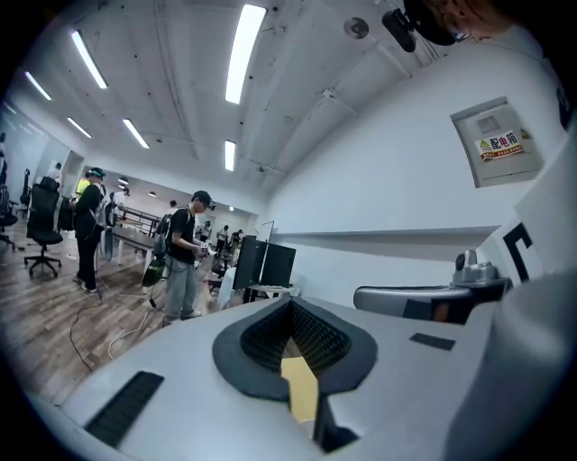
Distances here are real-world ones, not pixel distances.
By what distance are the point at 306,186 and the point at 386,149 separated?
136.6 centimetres

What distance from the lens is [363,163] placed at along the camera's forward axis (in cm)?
113.7

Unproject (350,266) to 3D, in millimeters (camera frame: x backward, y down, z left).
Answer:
(-1190, 345, -570)

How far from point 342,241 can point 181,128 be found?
4557mm

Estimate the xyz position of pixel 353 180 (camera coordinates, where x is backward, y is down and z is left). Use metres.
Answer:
(-1.223, -0.480, -0.633)

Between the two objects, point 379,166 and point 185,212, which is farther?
point 185,212

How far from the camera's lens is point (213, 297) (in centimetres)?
214.0

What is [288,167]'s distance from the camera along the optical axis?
3.131 m

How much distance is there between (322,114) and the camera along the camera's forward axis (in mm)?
1607

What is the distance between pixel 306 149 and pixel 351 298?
2.570 m

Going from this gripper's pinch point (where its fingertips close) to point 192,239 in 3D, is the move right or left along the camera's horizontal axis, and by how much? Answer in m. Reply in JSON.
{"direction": "left", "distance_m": 1.074}

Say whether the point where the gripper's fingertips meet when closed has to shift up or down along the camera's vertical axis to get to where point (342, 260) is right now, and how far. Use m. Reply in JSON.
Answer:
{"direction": "down", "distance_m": 0.264}

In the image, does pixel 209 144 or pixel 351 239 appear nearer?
pixel 351 239

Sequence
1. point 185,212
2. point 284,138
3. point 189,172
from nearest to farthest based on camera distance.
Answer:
1. point 185,212
2. point 284,138
3. point 189,172

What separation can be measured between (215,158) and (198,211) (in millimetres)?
3318

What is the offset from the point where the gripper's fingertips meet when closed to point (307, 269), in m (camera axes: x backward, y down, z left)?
(-1.676, 0.493, -0.243)

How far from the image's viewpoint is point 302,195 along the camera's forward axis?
7.332 ft

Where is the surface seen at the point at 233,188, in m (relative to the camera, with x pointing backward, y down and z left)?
(-4.346, -1.386, 1.876)

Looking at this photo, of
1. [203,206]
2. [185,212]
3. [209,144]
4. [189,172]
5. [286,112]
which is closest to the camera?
[185,212]

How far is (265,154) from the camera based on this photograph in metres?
3.055

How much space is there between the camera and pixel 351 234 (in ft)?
4.037

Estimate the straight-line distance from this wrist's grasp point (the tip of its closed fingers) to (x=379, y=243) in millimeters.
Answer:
1133

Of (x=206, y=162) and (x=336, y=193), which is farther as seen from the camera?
(x=206, y=162)

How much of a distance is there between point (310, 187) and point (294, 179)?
3.058 feet

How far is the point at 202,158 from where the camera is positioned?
3.736 m

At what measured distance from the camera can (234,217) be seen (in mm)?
4870

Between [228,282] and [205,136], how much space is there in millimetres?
3608
